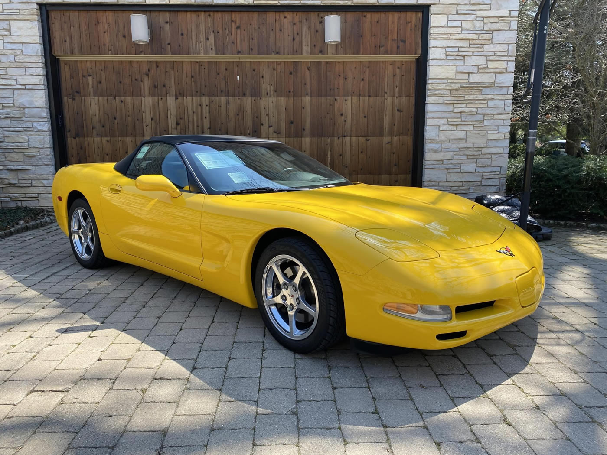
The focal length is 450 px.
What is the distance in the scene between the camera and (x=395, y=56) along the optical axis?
7.62 metres

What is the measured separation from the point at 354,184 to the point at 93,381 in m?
2.54

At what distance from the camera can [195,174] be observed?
3.42 m

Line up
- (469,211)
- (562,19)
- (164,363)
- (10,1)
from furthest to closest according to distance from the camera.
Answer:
(562,19), (10,1), (469,211), (164,363)

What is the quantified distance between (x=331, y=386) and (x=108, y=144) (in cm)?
683

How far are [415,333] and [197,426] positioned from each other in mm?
1150

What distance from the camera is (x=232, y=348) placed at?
2885 mm

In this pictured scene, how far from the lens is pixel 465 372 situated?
102 inches

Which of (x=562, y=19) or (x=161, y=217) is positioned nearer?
(x=161, y=217)

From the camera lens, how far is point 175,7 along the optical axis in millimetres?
7359

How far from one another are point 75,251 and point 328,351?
3.22m

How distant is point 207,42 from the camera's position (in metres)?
7.49

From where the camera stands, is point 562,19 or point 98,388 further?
point 562,19

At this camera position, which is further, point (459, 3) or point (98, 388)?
point (459, 3)

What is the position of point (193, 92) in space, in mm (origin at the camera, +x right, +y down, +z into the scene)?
(-1882, -2304, 7695)

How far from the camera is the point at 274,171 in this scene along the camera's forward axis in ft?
12.0

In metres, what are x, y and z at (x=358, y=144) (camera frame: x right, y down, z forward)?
(0.97, -1.46, 7.95)

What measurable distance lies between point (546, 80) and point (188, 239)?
12317mm

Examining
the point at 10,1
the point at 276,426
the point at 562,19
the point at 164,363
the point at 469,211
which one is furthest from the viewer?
the point at 562,19

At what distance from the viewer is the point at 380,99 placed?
784 cm

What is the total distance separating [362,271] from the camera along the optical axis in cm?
237

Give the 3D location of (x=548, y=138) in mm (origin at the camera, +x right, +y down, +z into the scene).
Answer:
(9639, -3509, 17766)

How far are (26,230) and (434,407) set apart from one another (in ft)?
21.4
